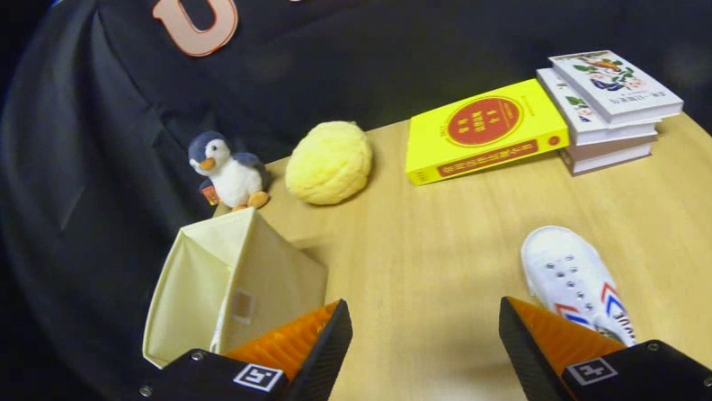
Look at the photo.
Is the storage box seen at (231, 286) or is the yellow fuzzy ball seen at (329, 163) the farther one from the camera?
the yellow fuzzy ball

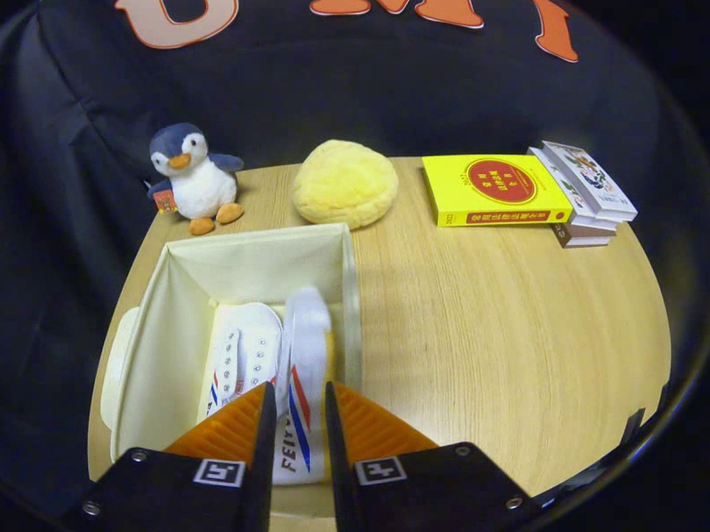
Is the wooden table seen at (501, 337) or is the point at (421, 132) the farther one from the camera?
the point at (421, 132)

